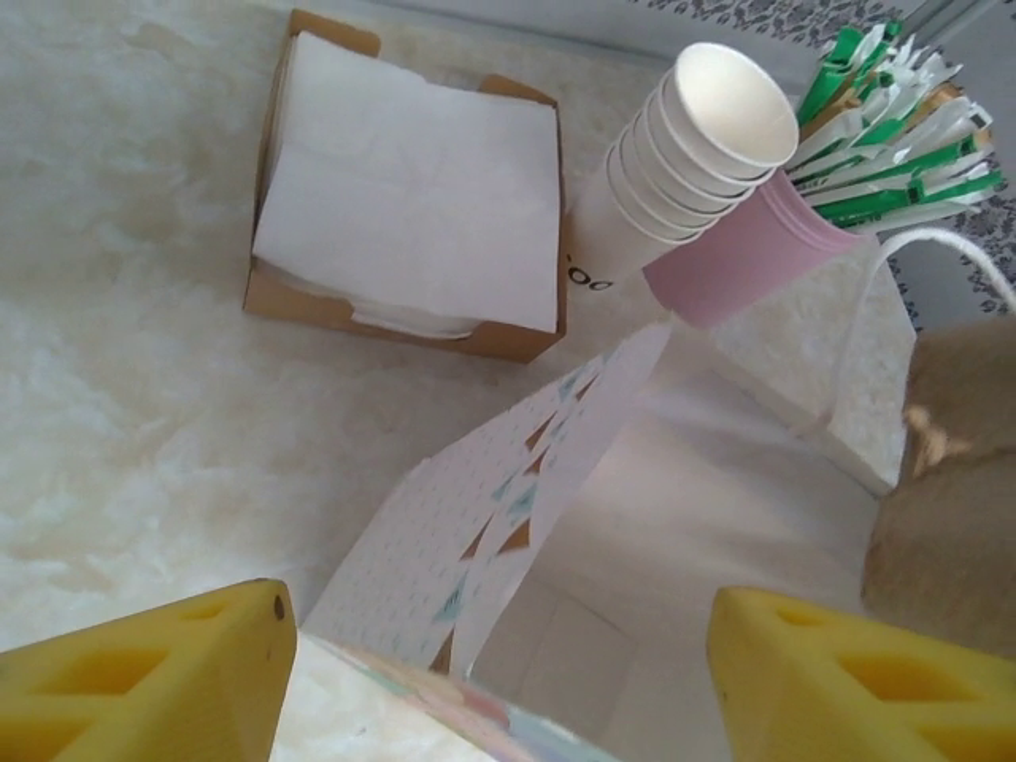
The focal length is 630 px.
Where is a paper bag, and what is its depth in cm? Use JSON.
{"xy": [958, 397], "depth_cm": 10.9}
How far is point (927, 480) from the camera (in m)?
0.113
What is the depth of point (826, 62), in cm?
38.0
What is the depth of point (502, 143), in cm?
46.8
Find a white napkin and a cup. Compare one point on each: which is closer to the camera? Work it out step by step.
White napkin: pixel (415, 199), depth ~ 42.5 cm
Cup: pixel (732, 115), depth ~ 37.2 cm
Depths: 37.2 < 42.5
Answer: cup
